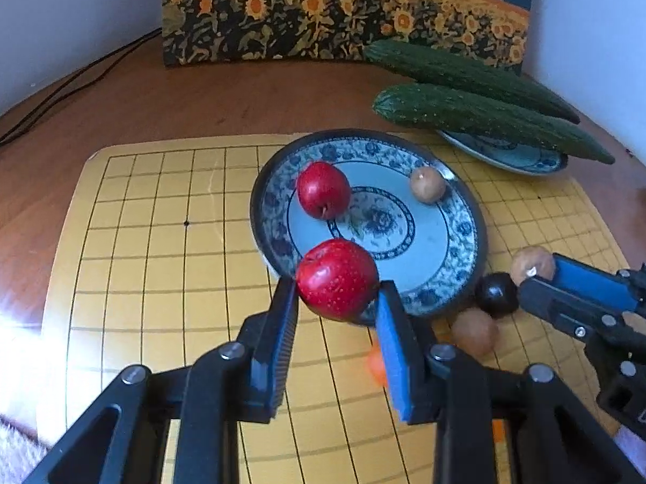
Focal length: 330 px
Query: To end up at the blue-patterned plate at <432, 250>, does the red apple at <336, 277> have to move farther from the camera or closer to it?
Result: Farther
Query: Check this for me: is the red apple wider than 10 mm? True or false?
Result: True
